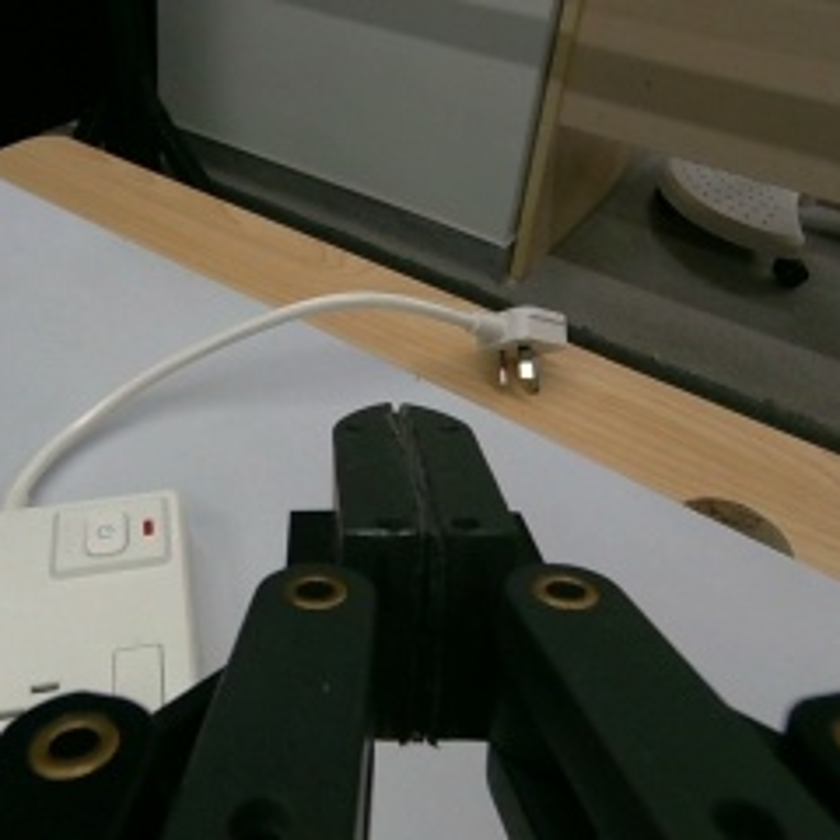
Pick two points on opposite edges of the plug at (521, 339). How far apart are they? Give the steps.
Physical size ≈ 3.7 cm
Opposite edges: (521, 309), (521, 386)
Size in the image = 386 - 309 = 77 px
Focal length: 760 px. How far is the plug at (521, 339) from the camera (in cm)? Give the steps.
Depth = focal length * physical size / size in the image = 760 * 3.7 / 77 = 36.5 cm
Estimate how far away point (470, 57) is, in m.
1.312
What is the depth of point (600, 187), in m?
1.699
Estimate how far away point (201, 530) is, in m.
0.288
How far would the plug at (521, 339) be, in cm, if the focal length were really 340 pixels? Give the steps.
Depth = focal length * physical size / size in the image = 340 * 3.7 / 77 = 16.3 cm
